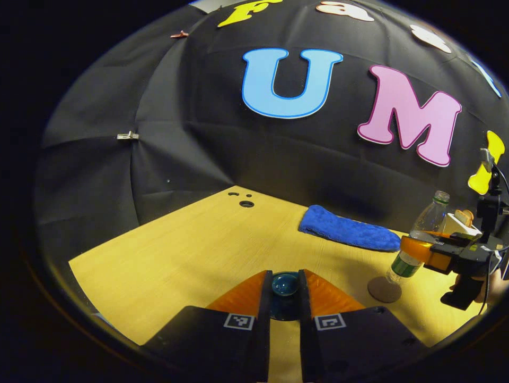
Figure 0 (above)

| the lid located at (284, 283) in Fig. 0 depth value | 12 centimeters |
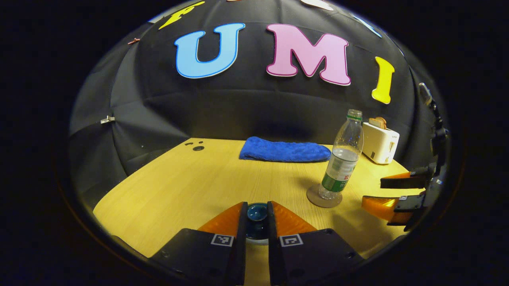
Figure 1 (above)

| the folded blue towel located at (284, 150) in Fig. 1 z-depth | 49 centimeters |
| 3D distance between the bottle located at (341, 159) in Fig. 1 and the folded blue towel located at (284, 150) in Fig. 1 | 30 centimeters |
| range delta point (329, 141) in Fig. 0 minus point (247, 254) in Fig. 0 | 9 centimeters |
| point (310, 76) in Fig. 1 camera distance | 38 centimeters |
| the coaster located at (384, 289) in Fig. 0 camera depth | 23 centimeters |
